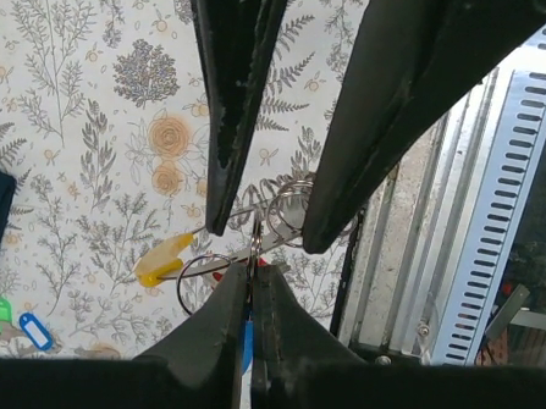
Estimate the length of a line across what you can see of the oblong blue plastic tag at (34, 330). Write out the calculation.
Physical span ≈ 4.7 cm
Edges: (21, 315), (49, 347)
Apparent span = √((49 − 21)² + (347 − 315)²) = 43 px
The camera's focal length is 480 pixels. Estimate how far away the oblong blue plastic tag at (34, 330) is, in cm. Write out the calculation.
Depth = focal length × physical span / apparent span = 480 × 4.7 / 43 = 52.5 cm
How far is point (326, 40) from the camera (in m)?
0.40
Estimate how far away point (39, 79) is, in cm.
44.8
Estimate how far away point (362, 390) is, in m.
0.03
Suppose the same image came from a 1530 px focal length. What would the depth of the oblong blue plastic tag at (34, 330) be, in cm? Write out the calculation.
Depth = focal length × physical span / apparent span = 1530 × 4.7 / 43 = 167.2 cm
